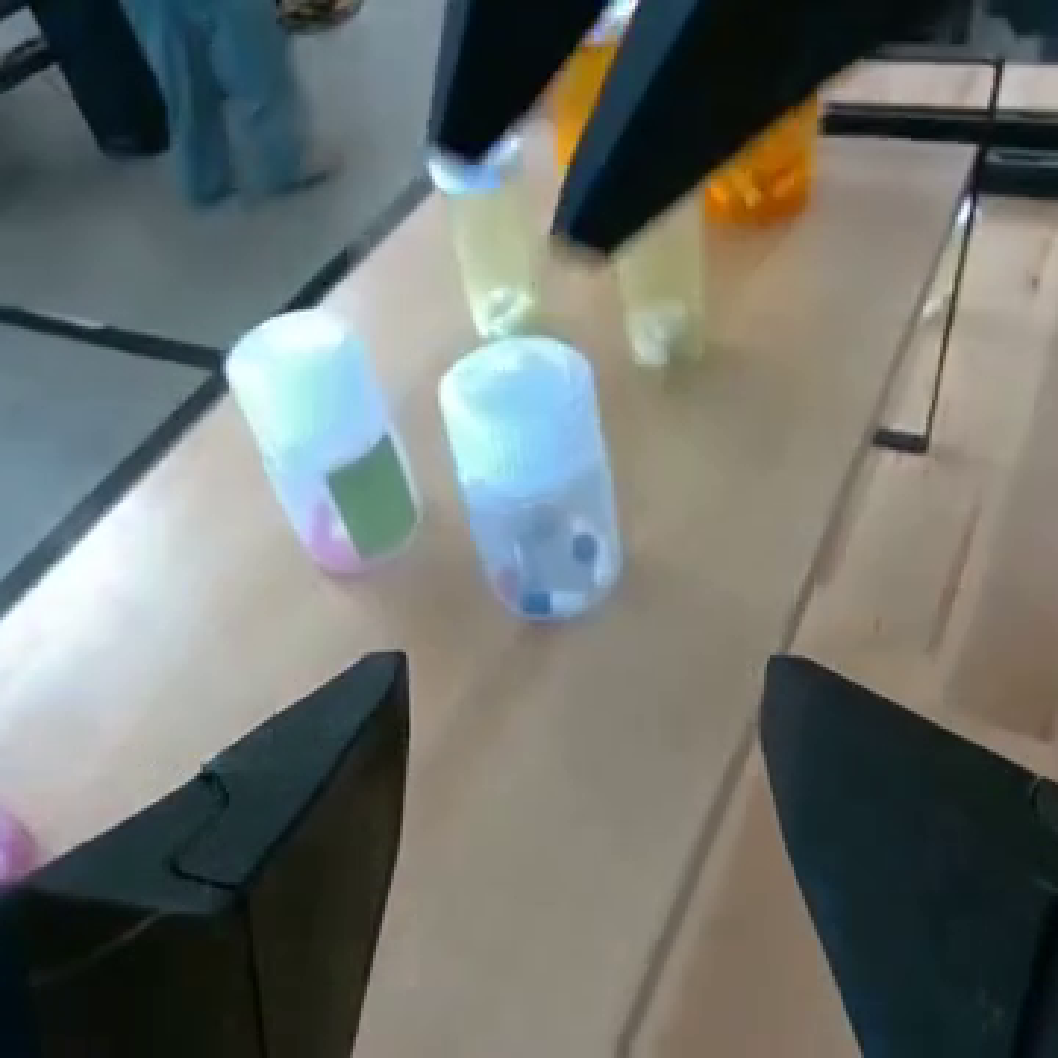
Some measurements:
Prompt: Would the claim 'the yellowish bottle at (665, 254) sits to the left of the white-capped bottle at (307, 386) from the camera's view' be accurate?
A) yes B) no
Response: B) no

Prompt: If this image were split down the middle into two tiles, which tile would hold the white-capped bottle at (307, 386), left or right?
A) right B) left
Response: B) left

